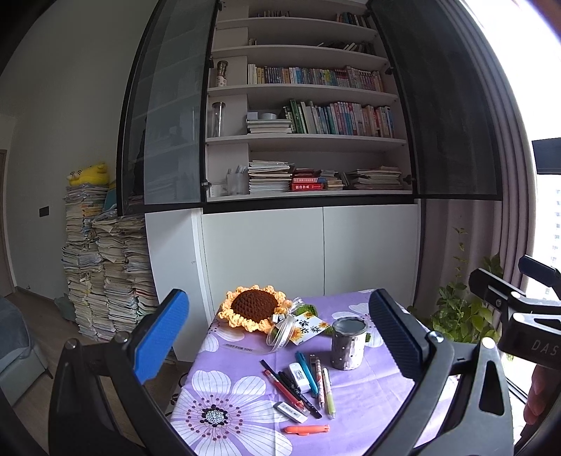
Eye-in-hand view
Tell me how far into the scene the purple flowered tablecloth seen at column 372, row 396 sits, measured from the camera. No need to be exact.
27cm.

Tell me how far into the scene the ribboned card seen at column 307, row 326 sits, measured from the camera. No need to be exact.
50cm.

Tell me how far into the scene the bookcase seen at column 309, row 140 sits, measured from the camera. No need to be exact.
96cm.

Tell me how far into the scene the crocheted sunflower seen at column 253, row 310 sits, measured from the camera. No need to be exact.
54cm.

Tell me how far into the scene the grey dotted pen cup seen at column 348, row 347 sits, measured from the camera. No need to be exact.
35cm.

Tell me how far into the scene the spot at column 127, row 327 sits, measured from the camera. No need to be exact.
93cm.

